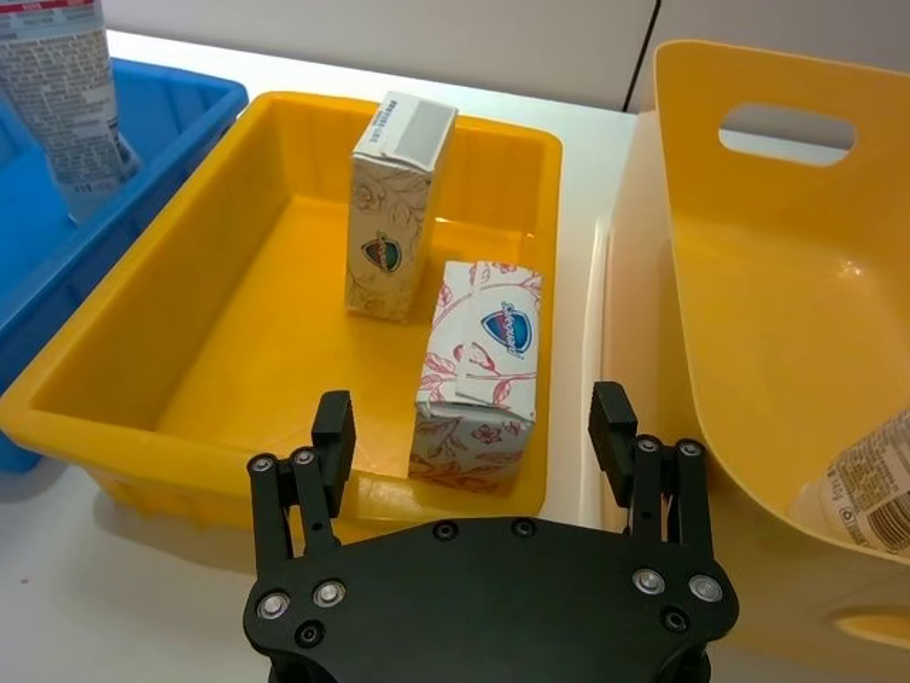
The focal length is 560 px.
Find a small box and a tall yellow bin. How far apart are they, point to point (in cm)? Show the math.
Small box: pixel (400, 152), depth ≈ 22.6 cm
Tall yellow bin: pixel (757, 319), depth ≈ 32.5 cm
Gap in the image plane ≈ 20.9 cm
Depth gap = 32.5 − 22.6 = 9.9 cm
Distance = √(gap in the image plane² + depth gap²) = √(20.9² + 9.9²) = 23.1 cm
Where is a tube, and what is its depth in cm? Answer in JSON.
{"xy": [54, 63], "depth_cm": 25.3}
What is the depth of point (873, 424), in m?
0.284
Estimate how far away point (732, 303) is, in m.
0.331
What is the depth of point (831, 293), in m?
0.347
